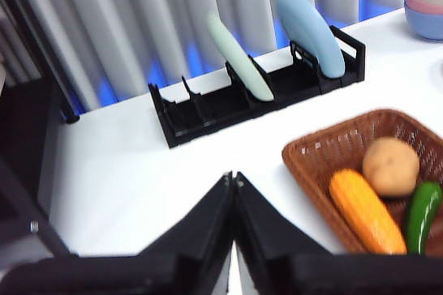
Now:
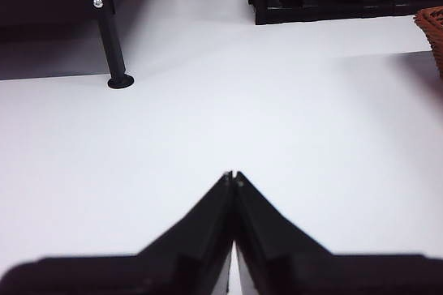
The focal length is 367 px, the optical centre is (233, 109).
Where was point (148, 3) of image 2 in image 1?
[68, 136]
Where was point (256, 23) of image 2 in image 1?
[168, 145]
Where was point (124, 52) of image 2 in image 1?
[60, 215]
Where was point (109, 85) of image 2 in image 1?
hidden
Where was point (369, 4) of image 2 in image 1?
[255, 107]
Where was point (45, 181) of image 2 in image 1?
out of view
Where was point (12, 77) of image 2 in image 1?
out of view
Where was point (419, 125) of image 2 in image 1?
hidden
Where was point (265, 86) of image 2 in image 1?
hidden
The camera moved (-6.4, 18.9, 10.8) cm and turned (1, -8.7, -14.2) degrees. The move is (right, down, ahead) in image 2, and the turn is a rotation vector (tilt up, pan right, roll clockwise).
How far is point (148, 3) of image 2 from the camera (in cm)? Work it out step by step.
Same point in image 1: (68, 136)
Lens distortion: small
Corrected for the turn = (68, 136) rotated by (-1, 8.7, 14.2) degrees = (128, 108)
Disparity in y = 108 - 3 = 105 px
Pixels from centre = 108 - 109 = -1 px
Depth = (focal length * move down - pixels from centre * move ahead) / disparity = (367 * 18.9 - (-1) * 10.8) / 105 = (6936.3 - (-10.8)) / 105 = 6947.1 / 105 = 66.2 cm
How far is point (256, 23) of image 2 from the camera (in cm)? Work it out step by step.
Same point in image 1: (168, 145)
Lens distortion: small
Corrected for the turn = (168, 145) rotated by (-1, 8.7, 14.2) degrees = (216, 141)
Disparity in y = 141 - 23 = 118 px
Pixels from centre = 141 - 109 = 32 px
Depth = (focal length * move down - pixels from centre * move ahead) / disparity = (367 * 18.9 - 32 * 10.8) / 118 = (6936.3 - 345.6) / 118 = 6590.7 / 118 = 55.9 cm
